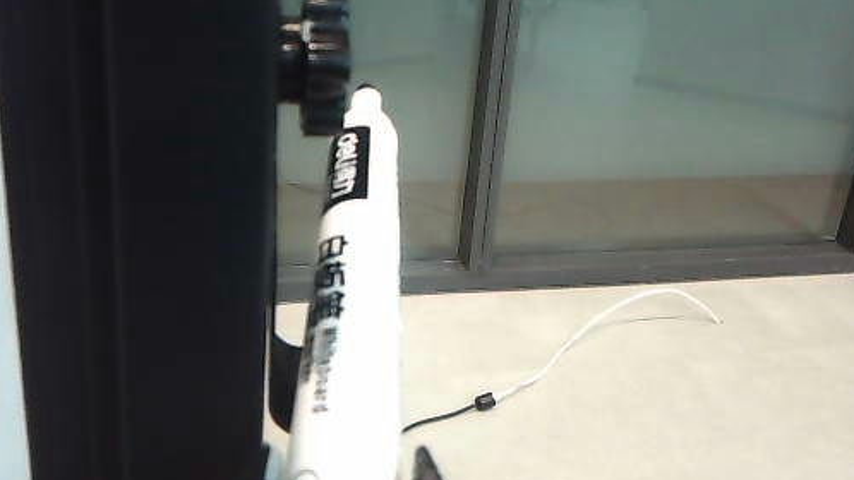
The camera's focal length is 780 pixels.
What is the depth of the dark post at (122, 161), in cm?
10.4
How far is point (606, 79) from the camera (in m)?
1.71
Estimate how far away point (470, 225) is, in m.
1.76
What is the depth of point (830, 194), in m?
1.95
